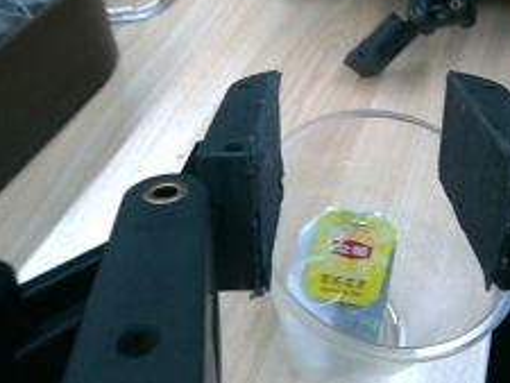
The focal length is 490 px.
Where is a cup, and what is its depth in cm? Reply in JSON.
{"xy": [357, 347], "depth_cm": 11.1}
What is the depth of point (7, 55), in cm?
19.9
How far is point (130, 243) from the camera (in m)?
0.065
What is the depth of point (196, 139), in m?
0.252
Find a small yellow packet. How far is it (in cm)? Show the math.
Pixel: (354, 236)
Edge pixels: (340, 300), (358, 213)
Apparent size = √((358 − 340)² + (300 − 213)²) = 89 px
Physical size ≈ 3.1 cm
Distance = focal length × physical size ÷ apparent size = 490 × 3.1 ÷ 89 = 17.1 cm
